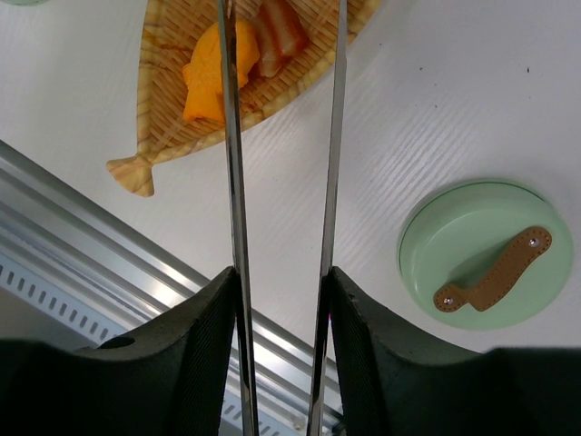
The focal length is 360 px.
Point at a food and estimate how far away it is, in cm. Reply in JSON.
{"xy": [283, 38], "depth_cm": 19.6}
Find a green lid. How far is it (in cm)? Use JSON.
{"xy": [458, 233], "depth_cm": 22.5}
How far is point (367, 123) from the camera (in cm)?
22.9
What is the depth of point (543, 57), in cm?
20.0
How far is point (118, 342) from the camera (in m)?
0.071
